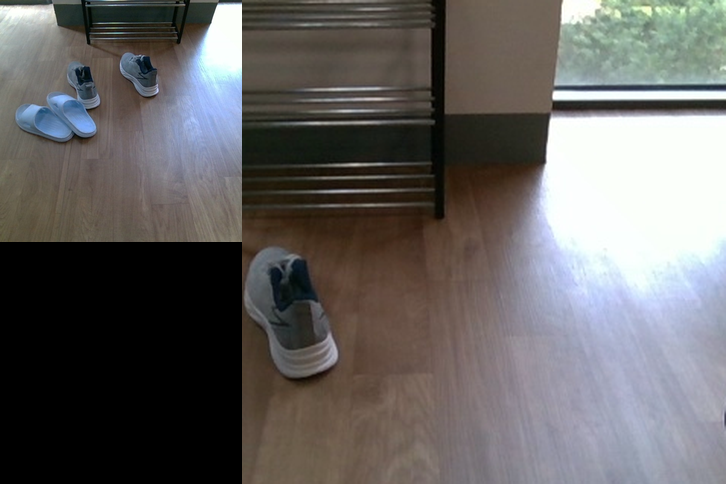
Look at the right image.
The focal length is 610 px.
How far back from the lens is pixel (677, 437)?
Its depth is about 74.5 cm.

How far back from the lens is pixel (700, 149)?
Its depth is about 148.4 cm.

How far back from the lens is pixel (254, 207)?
Its depth is about 112.9 cm.

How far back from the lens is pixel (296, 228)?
Its depth is about 107.6 cm.

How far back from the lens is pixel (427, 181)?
Its depth is about 124.1 cm.

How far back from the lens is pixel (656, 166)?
Its depth is about 138.9 cm.

